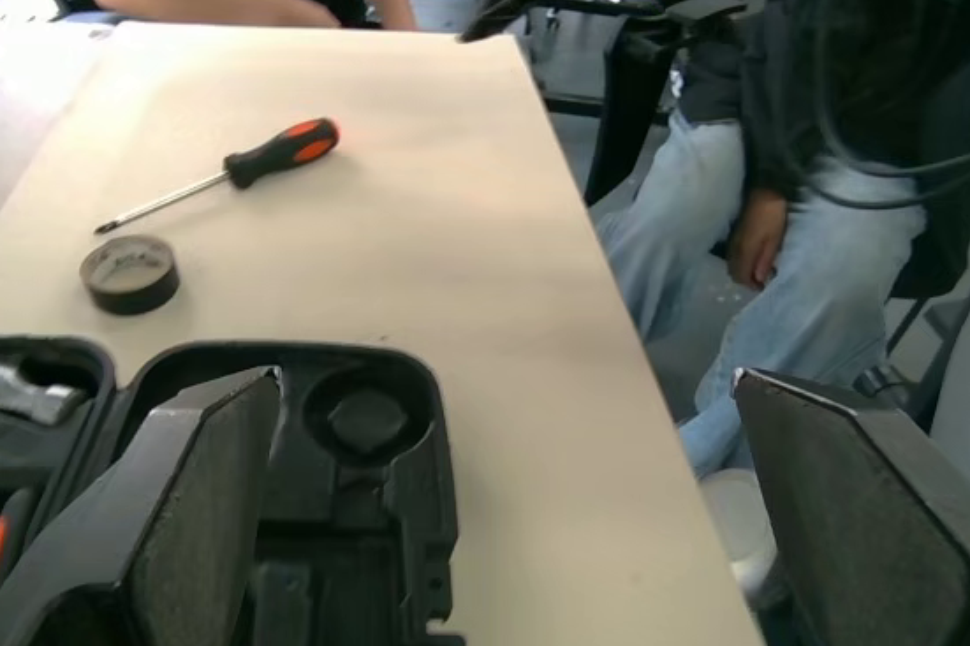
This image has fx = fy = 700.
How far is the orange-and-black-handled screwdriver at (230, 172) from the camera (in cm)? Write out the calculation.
Actual size ≈ 17.1 cm
Edges: (98, 226), (337, 129)
Apparent size = √((337 − 98)² + (226 − 129)²) = 258 px
Distance = focal length × actual size ÷ apparent size = 700 × 17.1 ÷ 258 = 46.4 cm
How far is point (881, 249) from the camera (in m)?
0.84
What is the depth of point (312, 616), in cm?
24.4
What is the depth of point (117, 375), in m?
0.31
